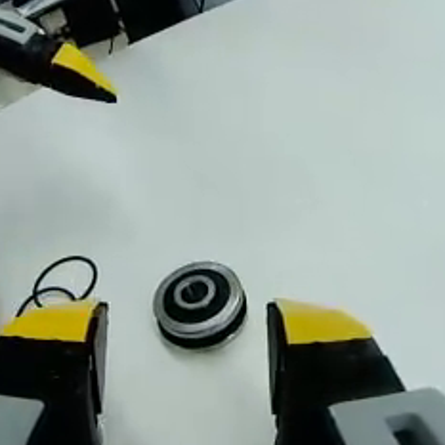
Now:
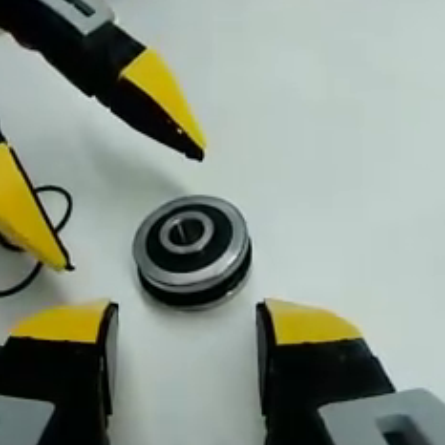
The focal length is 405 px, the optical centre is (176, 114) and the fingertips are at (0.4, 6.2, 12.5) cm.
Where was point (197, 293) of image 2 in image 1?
[205, 338]
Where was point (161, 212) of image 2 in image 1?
[173, 277]
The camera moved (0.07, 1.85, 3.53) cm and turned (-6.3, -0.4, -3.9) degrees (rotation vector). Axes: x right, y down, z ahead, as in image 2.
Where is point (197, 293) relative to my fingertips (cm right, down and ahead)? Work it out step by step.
Same point in image 1: (205, 338)
Lens distortion: too large to triangulate
Depth ≈ 12.6 cm
Right of the camera ≈ 0.7 cm
Down from the camera ≈ 6.0 cm
From the fingertips = (right, down, depth) − fingertips = (0.7, 6.0, 12.6) − (0.4, 6.2, 12.5) = (0.3, -0.2, 0.1) cm
Between the fingers? yes
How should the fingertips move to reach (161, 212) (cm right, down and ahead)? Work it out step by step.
Same point in image 1: (173, 277)
Lens distortion: too large to triangulate
Depth ≈ 15.1 cm
Right of the camera ≈ -0.6 cm
Down from the camera ≈ 3.8 cm
From the fingertips = (right, down, depth) − fingertips = (-0.6, 3.8, 15.1) − (0.4, 6.2, 12.5) = (-1.0, -2.4, 2.6) cm
Between the fingers? no
